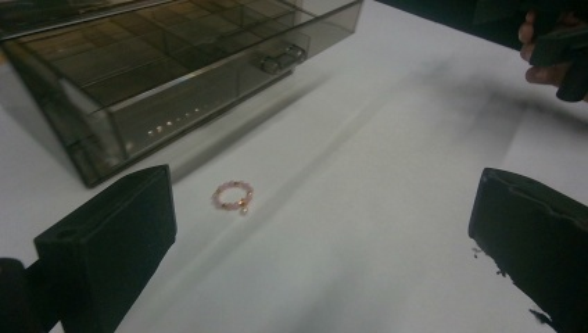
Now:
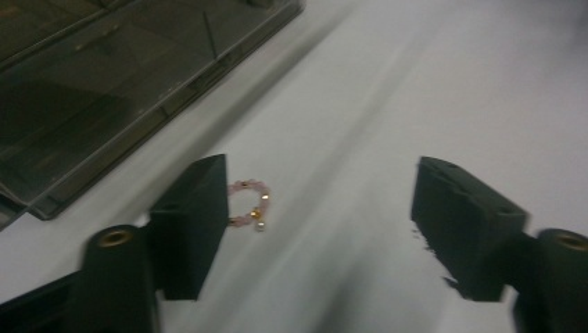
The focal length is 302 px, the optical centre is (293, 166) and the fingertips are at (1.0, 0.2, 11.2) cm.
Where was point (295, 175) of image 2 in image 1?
[272, 182]
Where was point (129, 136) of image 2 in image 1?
[156, 139]
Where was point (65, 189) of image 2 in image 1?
[107, 168]
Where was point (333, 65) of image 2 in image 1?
[309, 114]
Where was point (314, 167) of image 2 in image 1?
[286, 179]
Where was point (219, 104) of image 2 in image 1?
[223, 129]
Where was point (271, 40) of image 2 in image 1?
[266, 90]
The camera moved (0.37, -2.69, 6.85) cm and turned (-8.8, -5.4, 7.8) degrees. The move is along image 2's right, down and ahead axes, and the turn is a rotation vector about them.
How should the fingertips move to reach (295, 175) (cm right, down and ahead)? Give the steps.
Same point in image 1: (272, 182)
Lens distortion: small
Corrected for the turn = (272, 182) rotated by (8.8, 5.4, -7.8) degrees = (300, 136)
Disparity in y = 136 − 175 = -39 px
Pixels from centre = 136 − 166 = -30 px
Depth = (focal length × move down − pixels from centre × move ahead) ÷ disparity = (302 × (-2.69) − (-30) × 6.85) ÷ (-39) = (-812.38 − (-205.5)) ÷ (-39) = -606.88 ÷ (-39) = 15.6 cm
Right of the camera = (x − centre x) × depth ÷ focal length = (295 − 293) × 15.6 ÷ 302 = 0.1 cm
Down from the camera = (y − centre y) × depth ÷ focal length = (175 − 166) × 15.6 ÷ 302 = 0.5 cm
From the fingertips = (right, down, depth) − fingertips = (0.1, 0.5, 15.6) − (1.0, 0.2, 11.2) = (-0.9, 0.3, 4.4) cm
Would the fingertips close on that exact spot? no
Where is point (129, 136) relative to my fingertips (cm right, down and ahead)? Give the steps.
Same point in image 1: (156, 139)
Lens distortion: small
Corrected for the turn = (156, 139) rotated by (8.8, 5.4, -7.8) degrees = (181, 110)
Disparity in x = 181 − 129 = 52 px
Pixels from centre = 181 − 293 = -112 px
Depth = (focal length × move right − pixels from centre × move ahead) ÷ disparity = (302 × 0.37 − (-112) × 6.85) ÷ 52 = (111.74 − (-767.2)) ÷ 52 = 878.94 ÷ 52 = 16.9 cm
Right of the camera = (x − centre x) × depth ÷ focal length = (129 − 293) × 16.9 ÷ 302 = -9.2 cm
Down from the camera = (y − centre y) × depth ÷ focal length = (136 − 166) × 16.9 ÷ 302 = -1.7 cm
From the fingertips = (right, down, depth) − fingertips = (-9.2, -1.7, 16.9) − (1.0, 0.2, 11.2) = (-10.2, -1.9, 5.7) cm
Would the fingertips close on that exact spot? no
